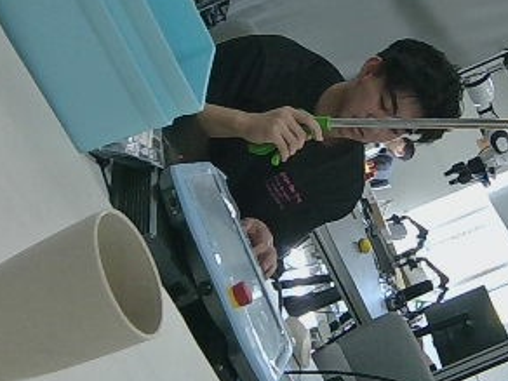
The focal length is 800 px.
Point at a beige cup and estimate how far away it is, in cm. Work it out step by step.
Pixel: (51, 298)
Edge pixels: (24, 249), (71, 365)
Apparent size = sqrt((71 - 24)^2 + (365 - 249)^2) = 125 px
Physical size: about 6.9 cm
Depth = focal length * physical size / apparent size = 800 * 6.9 / 125 = 44.2 cm
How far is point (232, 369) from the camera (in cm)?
94.8
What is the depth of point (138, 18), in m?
0.697
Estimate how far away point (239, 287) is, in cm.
95.1
